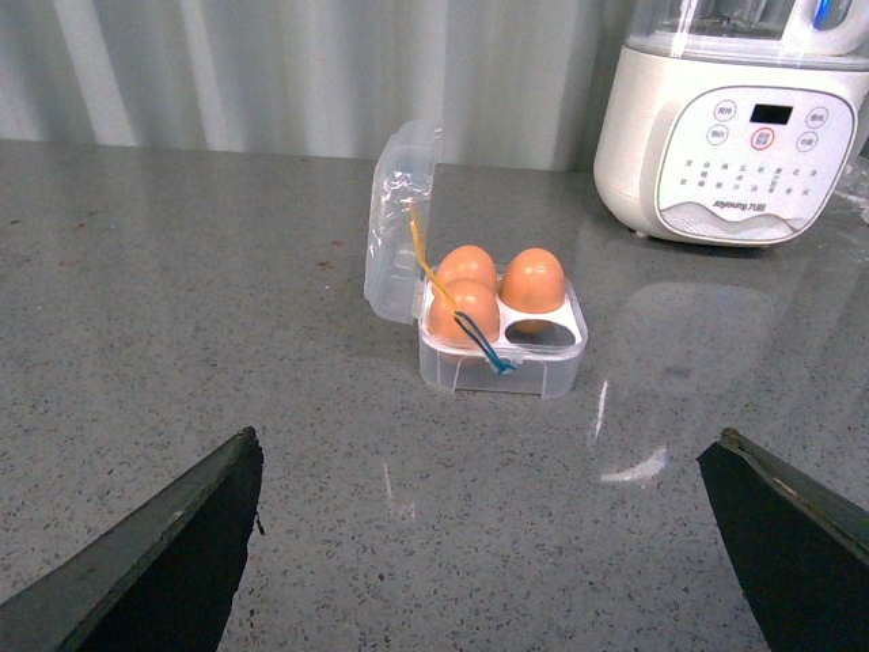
(1) How much do the fingers need to go left or right to get in line with the box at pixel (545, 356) in cm?
Solution: right by 5.4
(2) In gripper-forward terms, how far away is the box from the tips in cm? Number only.
Solution: 18.0
